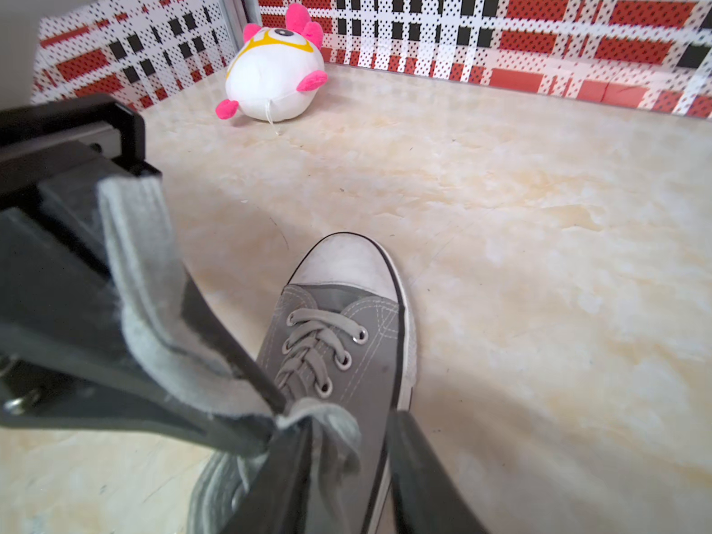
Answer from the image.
Is it the case that pixel (91,445) lies farther from the camera than the pink-and-white plush toy seen at (274,72)?
A. Yes
B. No

B. No

Tell me: pixel (337,53) or pixel (168,504), which is nearer the camera?
A. pixel (337,53)
B. pixel (168,504)

B. pixel (168,504)

From the camera's point of view, how much farther is pixel (259,149) than pixel (398,433)?
A. 27.4 centimeters
B. 13.7 centimeters

A. 27.4 centimeters

I'd like the distance from the camera to pixel (652,394).
A. 16.9 centimeters
B. 5.7 centimeters
C. 29.1 centimeters
D. 9.8 centimeters

A. 16.9 centimeters

